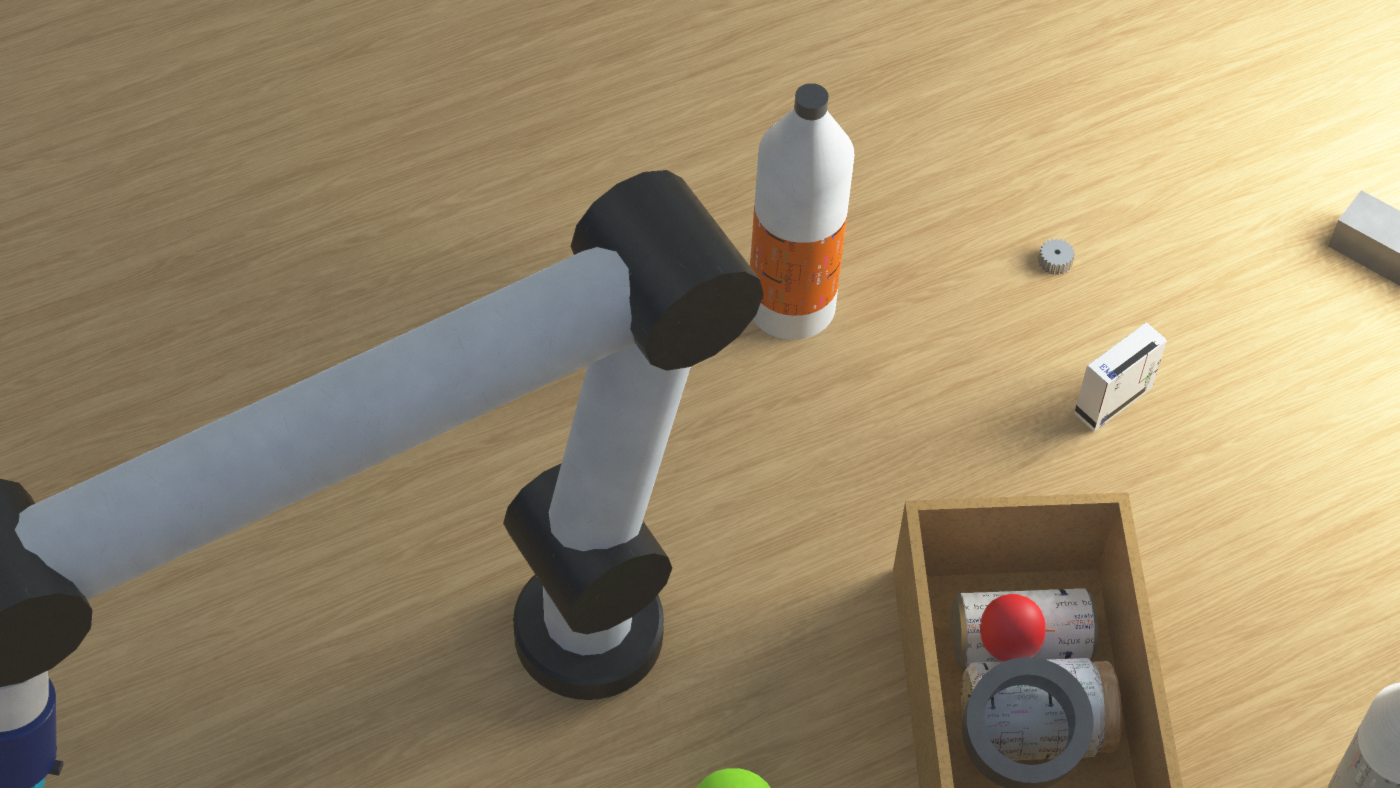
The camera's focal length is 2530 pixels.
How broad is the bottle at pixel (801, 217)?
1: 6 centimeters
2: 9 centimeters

2

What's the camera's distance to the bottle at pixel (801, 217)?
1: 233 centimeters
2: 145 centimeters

1

